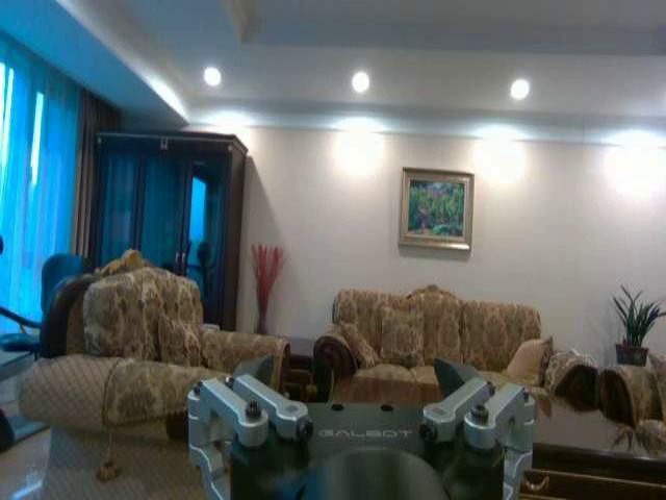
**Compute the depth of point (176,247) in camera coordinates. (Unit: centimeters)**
357.4 centimeters.

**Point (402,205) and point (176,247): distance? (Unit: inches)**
97.6 inches.

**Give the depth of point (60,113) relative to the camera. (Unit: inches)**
135.3 inches.

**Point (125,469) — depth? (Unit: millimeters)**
1538 millimeters.

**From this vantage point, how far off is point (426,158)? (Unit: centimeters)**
383.0 centimeters.

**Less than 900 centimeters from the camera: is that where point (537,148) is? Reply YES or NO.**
YES.

